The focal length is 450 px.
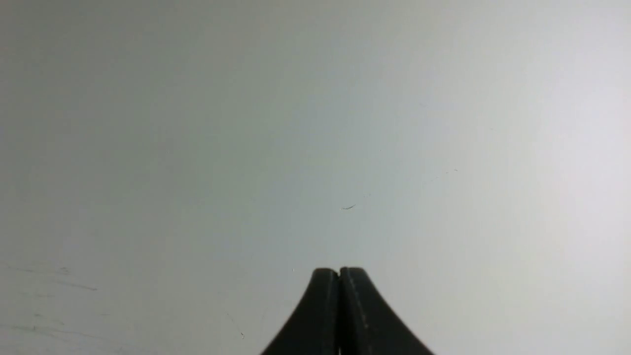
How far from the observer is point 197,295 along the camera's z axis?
90.2 cm

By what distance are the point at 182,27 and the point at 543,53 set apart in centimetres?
71.2

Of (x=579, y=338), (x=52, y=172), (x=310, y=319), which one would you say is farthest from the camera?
(x=52, y=172)

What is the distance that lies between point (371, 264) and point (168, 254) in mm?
413

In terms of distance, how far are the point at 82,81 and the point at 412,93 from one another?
2.242 feet

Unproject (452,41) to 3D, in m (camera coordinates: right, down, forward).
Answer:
(0.244, -0.278, 0.862)

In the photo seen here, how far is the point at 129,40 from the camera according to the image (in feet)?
3.069

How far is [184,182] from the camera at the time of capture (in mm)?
912

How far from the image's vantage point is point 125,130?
929 millimetres

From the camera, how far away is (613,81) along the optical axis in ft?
2.702

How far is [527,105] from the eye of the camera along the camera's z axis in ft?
2.741

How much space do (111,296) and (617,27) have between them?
44.00 inches

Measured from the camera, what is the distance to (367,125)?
0.872 meters

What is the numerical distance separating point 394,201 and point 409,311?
20.5cm

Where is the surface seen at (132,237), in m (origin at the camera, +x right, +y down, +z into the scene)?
(-0.395, 0.106, 0.922)

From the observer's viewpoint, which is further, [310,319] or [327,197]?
[327,197]

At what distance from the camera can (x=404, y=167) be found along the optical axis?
856 mm

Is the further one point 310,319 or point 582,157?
point 582,157

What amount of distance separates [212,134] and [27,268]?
1.612 feet

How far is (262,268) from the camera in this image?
34.79 inches

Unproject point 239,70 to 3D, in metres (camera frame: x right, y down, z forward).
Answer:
(-0.174, -0.233, 0.908)

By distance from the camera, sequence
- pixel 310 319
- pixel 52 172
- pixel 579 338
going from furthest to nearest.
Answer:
1. pixel 52 172
2. pixel 579 338
3. pixel 310 319
